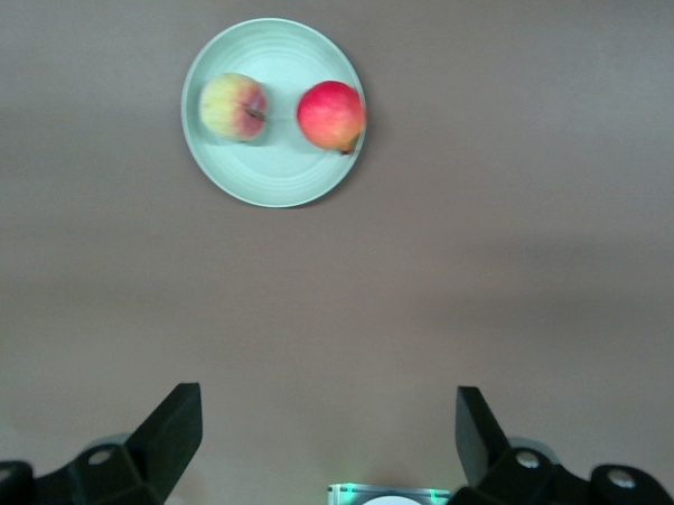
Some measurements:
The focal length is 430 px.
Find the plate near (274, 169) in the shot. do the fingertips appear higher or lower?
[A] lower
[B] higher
[A] lower
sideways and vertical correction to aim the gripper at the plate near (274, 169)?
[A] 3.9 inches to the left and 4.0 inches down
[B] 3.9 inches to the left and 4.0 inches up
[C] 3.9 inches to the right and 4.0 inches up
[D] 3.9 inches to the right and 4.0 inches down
[B] 3.9 inches to the left and 4.0 inches up
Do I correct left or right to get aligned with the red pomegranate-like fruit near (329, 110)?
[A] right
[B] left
[B] left
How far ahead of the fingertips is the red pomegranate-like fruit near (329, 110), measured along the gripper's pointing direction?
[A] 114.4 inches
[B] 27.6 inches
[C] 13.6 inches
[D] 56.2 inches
[C] 13.6 inches
